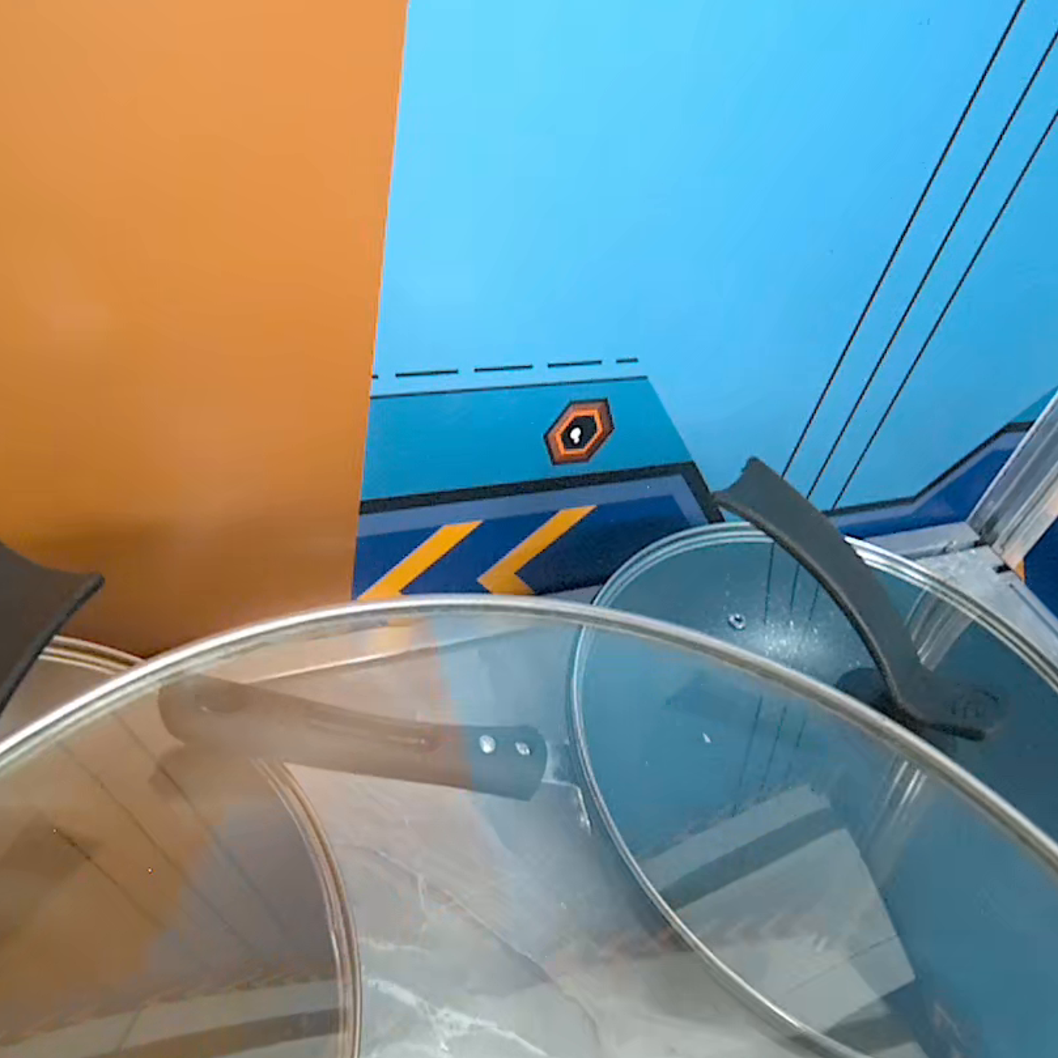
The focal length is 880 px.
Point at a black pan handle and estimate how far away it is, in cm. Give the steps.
Location: (763, 496)
Edge pixels: (742, 473), (956, 737)
Size in pixels = √((956 - 742)² + (737 - 473)²) = 340 px
True size ≈ 14.7 cm
Depth = focal length × true size / size in pixels = 880 × 14.7 / 340 = 38.0 cm
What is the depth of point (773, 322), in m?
0.527
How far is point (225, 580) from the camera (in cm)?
50.3
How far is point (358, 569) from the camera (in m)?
0.538
